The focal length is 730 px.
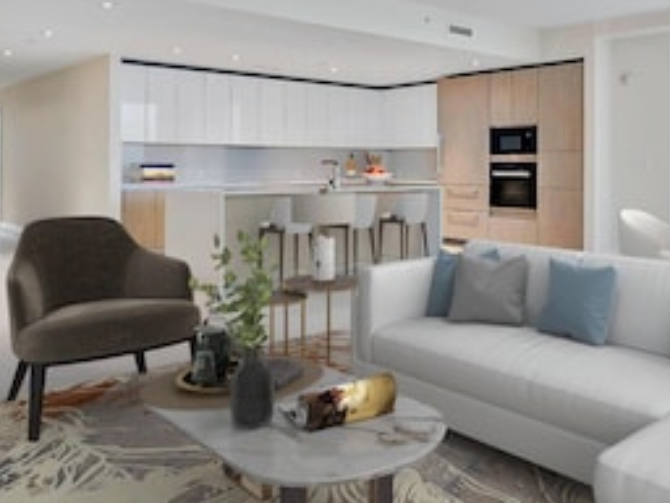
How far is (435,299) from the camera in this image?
3.58 meters

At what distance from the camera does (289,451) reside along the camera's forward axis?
7.04ft

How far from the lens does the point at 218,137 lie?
29.2ft

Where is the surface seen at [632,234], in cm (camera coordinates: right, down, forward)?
(202, -14, 494)

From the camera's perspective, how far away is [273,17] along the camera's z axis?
5684 mm

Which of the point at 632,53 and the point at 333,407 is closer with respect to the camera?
the point at 333,407

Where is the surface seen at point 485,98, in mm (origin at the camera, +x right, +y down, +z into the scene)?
(1853, -1901, 8747)

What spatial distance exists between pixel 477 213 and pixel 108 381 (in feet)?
19.3

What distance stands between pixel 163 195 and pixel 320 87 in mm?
3778

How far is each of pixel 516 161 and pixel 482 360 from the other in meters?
5.99

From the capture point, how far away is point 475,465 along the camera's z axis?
2.94 meters

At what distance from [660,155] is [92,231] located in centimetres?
590

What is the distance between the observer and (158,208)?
716 cm

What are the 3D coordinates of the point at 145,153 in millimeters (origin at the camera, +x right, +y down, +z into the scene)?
(-2293, -1233, 8886)

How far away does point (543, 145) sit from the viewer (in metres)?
8.19

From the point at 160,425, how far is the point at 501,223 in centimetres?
620

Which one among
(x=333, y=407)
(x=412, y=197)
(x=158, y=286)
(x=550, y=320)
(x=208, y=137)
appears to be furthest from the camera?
(x=208, y=137)

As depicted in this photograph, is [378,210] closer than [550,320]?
No

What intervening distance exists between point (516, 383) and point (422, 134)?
7.30 m

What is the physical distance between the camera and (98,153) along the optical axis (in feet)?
25.9

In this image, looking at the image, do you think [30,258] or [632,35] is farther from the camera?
[632,35]

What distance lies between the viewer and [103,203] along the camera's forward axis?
7.83m

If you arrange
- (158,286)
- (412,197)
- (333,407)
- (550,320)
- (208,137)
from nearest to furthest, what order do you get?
(333,407)
(550,320)
(158,286)
(412,197)
(208,137)
